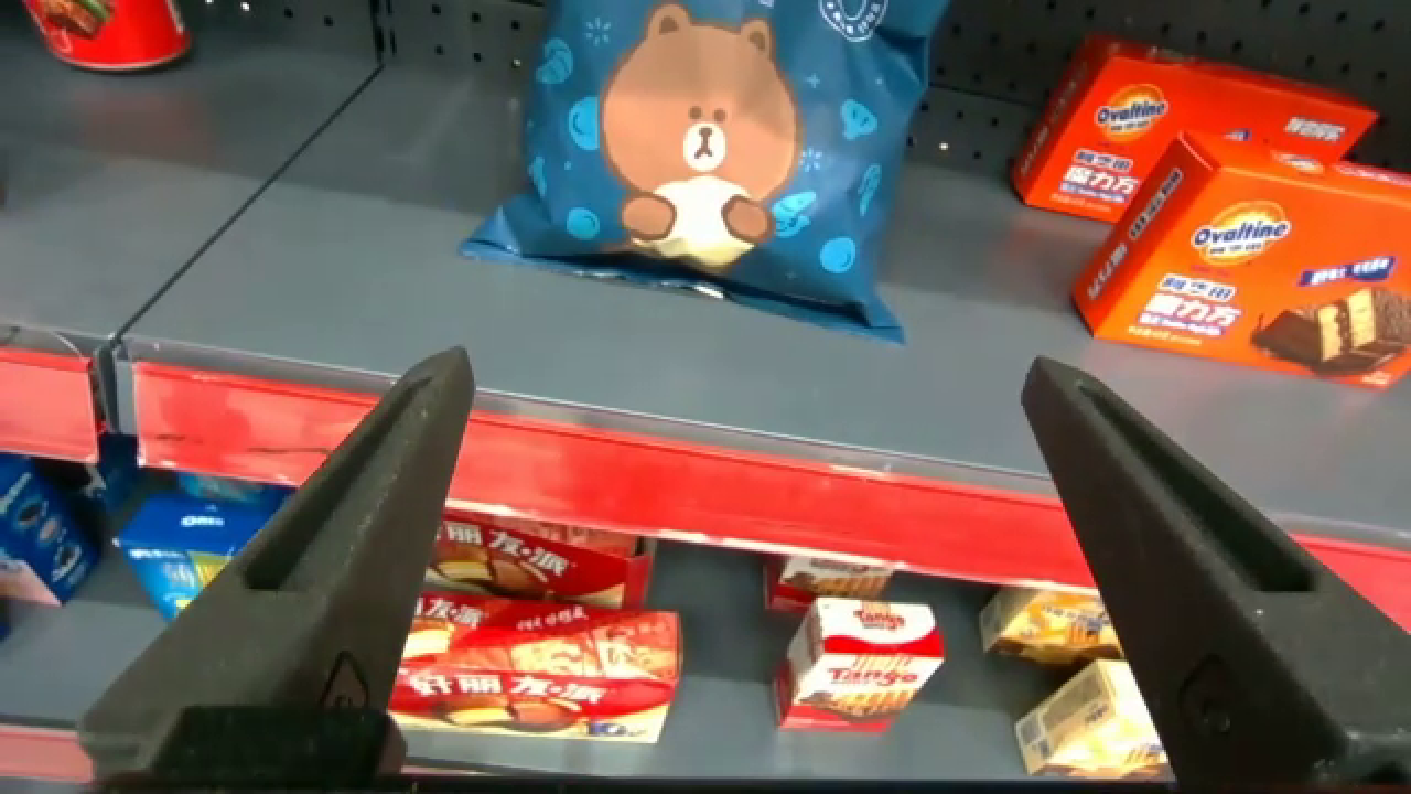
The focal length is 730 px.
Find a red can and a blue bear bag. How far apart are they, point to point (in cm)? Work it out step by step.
Red can: pixel (139, 40), depth: about 39.6 cm
Blue bear bag: pixel (722, 109), depth: about 30.9 cm
Difference in the image plane: about 32.6 cm
Depth difference = 39.6 - 30.9 = 8.7 cm
Straight-line distance = sqrt(difference in the image plane^2 + depth difference^2) = sqrt(32.6^2 + 8.7^2) = 33.7 cm
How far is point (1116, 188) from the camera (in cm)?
47.9
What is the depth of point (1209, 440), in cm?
33.8
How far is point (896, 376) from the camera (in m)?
0.332
